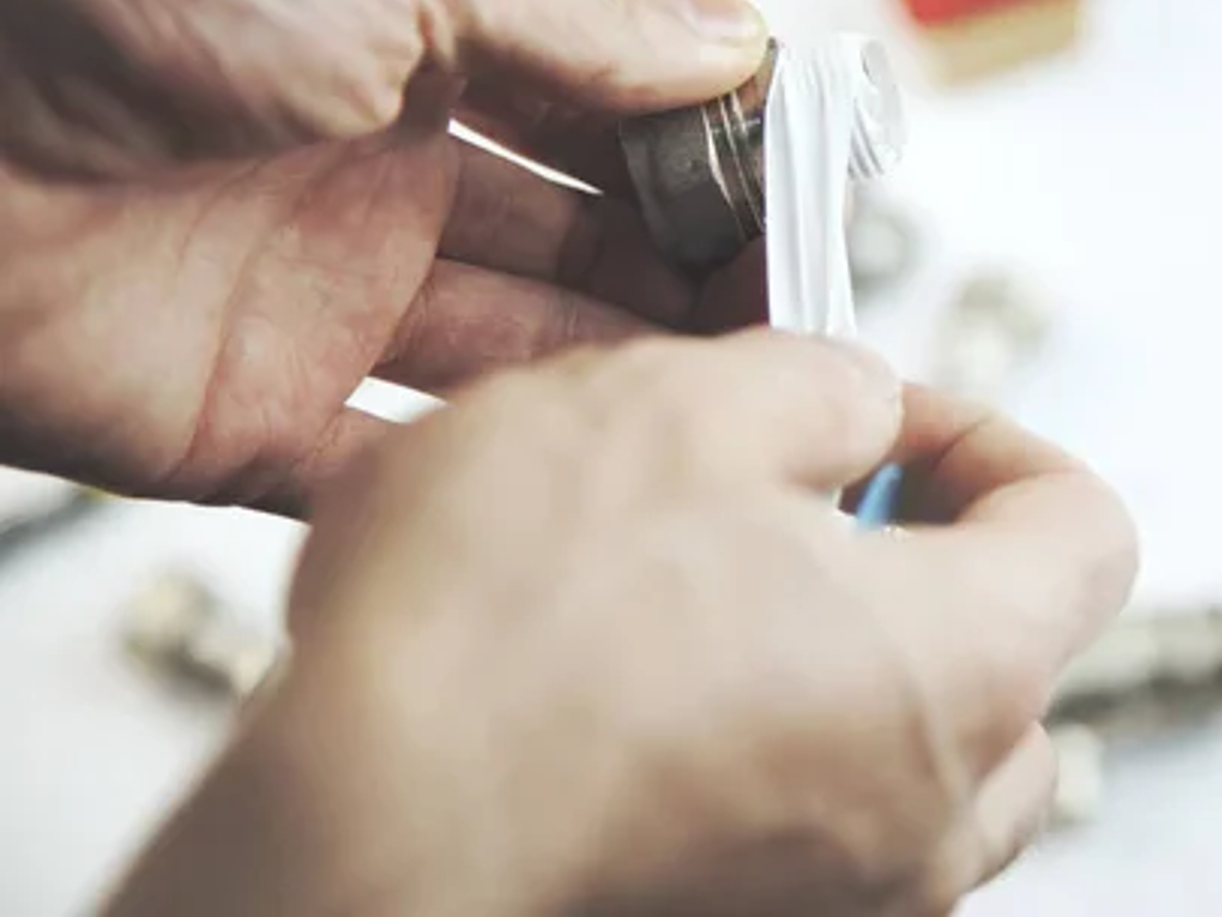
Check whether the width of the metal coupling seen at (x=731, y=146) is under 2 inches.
Yes.
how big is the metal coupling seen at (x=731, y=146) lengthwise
2.1 inches.
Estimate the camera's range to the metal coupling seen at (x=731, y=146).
19.7 inches.
